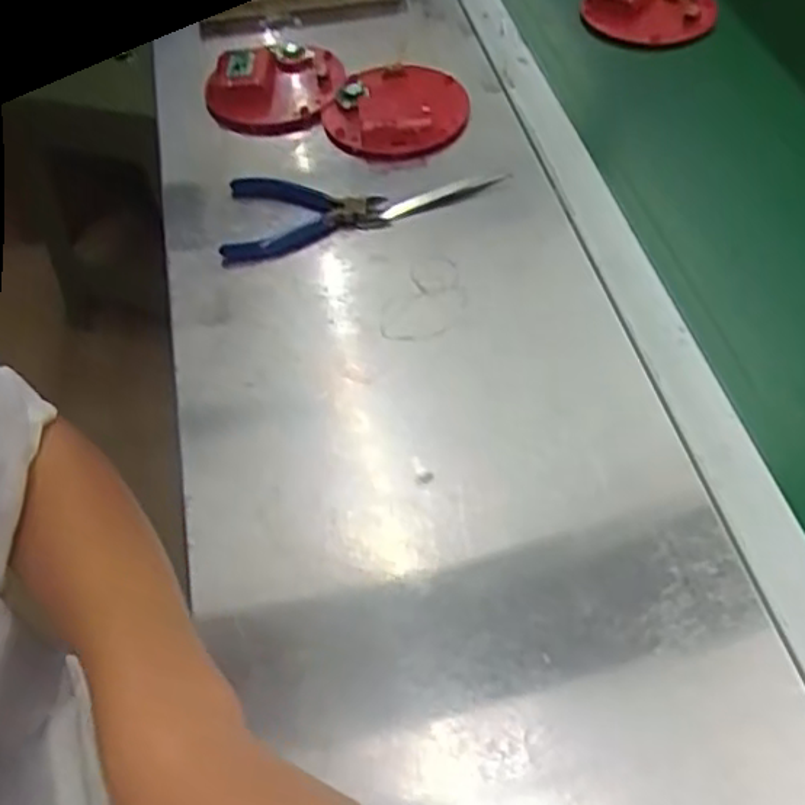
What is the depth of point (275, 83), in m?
0.744
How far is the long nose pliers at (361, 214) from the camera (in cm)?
66.0
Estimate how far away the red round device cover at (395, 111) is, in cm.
73.6
